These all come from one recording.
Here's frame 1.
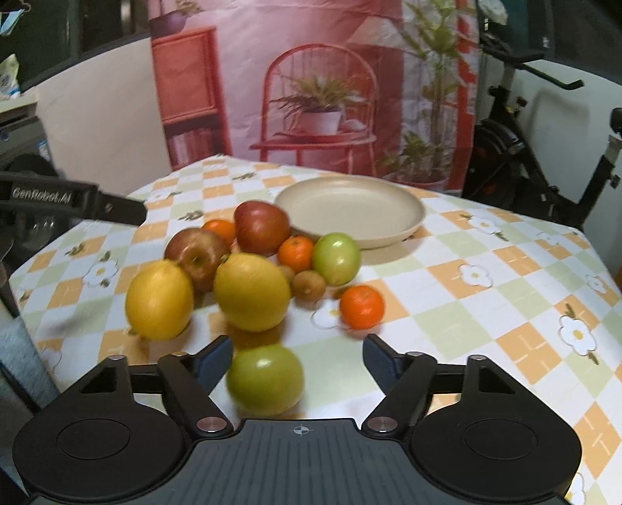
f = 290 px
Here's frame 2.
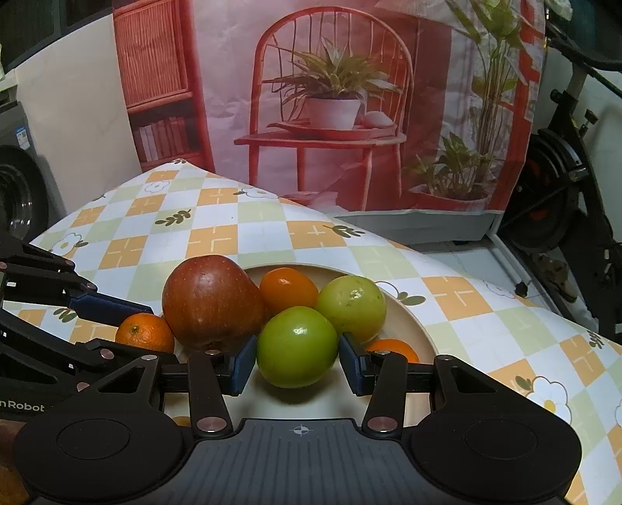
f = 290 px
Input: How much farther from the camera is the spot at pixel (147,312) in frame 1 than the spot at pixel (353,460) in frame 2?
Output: 15.4 centimetres
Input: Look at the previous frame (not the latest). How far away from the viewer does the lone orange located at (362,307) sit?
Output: Around 21.7 centimetres
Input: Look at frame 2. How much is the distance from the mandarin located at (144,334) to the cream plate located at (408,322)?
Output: Around 16.4 centimetres
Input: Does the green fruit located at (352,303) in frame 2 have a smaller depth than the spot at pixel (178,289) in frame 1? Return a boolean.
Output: True
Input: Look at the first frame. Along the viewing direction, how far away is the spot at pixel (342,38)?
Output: Around 72.7 centimetres
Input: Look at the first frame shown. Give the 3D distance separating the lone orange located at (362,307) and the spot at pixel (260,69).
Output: Around 87.0 centimetres
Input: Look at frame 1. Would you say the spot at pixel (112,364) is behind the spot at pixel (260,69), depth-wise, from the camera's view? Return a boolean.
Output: False
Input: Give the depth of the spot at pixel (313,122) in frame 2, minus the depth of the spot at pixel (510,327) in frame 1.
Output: 45.3 centimetres
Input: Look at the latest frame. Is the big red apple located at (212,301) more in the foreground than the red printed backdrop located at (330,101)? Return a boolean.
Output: True
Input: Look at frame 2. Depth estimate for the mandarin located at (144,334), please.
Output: Around 14.4 centimetres
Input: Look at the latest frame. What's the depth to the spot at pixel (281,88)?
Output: Around 59.6 centimetres
